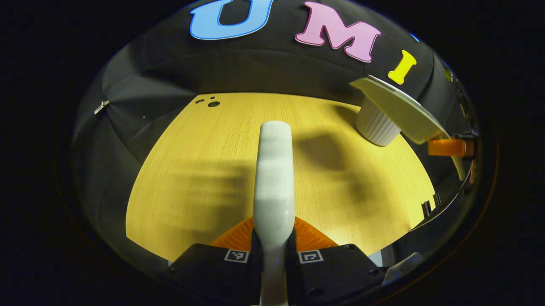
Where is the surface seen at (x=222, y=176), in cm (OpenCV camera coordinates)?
(-10.7, 5.1, 27.7)

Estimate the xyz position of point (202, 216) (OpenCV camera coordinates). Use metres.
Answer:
(-0.132, 0.131, 0.209)

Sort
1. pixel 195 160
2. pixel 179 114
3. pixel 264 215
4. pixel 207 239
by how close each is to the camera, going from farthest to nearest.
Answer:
pixel 179 114 → pixel 195 160 → pixel 207 239 → pixel 264 215

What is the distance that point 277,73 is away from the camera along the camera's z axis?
0.50m

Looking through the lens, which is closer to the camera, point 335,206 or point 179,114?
point 335,206

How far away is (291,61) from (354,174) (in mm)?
535

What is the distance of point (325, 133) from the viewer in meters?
0.40

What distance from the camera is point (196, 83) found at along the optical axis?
0.52 metres

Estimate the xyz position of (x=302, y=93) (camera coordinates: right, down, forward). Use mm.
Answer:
(144, -345, 587)

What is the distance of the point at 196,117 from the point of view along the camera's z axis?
433 millimetres

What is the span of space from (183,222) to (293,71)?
2.254 feet

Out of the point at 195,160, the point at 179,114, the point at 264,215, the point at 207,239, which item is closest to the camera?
the point at 264,215

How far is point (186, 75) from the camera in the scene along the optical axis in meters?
0.45

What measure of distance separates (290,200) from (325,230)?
0.565 ft

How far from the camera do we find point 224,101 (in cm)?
52.3

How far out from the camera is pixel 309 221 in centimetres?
22.0

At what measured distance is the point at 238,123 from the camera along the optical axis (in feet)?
1.35

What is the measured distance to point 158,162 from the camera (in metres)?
0.28

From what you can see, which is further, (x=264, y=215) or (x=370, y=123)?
(x=370, y=123)

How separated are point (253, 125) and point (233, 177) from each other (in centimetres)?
20.4

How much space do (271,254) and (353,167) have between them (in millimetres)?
318

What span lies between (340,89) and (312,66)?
0.19m
